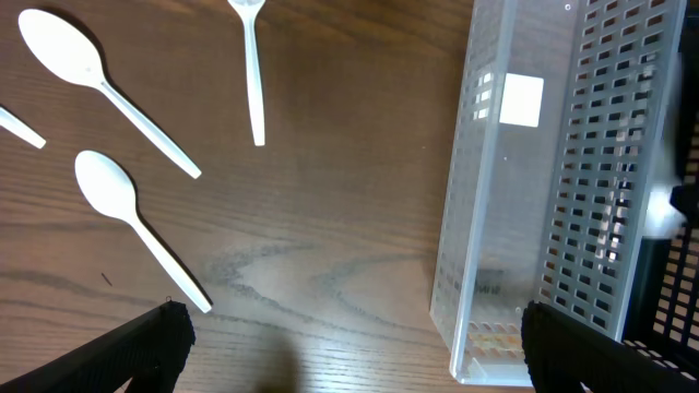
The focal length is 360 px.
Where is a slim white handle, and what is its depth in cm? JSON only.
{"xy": [142, 121], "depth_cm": 29.1}
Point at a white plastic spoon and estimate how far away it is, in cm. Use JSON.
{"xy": [15, 126], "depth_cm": 28.0}
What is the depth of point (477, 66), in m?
0.286
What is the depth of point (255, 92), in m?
0.301
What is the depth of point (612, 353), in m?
0.065
